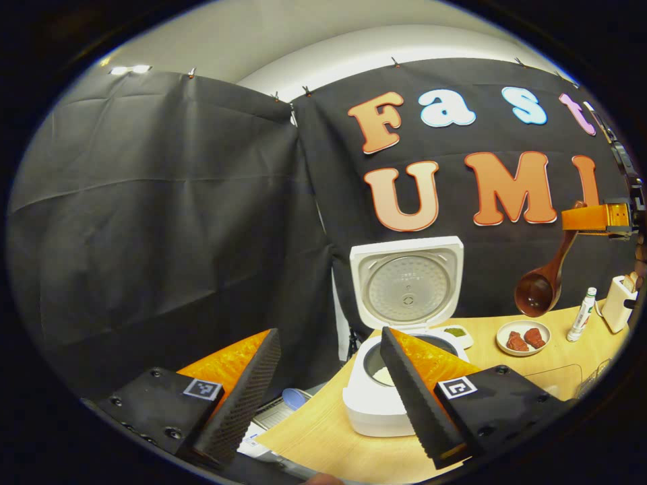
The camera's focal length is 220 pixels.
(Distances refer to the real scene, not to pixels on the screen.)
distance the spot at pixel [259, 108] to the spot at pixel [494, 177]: 114.5 cm
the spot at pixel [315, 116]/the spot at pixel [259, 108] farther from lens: the spot at pixel [315, 116]
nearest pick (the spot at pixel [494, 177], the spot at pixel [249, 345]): the spot at pixel [249, 345]
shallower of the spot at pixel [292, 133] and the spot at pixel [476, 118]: the spot at pixel [476, 118]
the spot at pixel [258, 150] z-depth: 85.8 cm
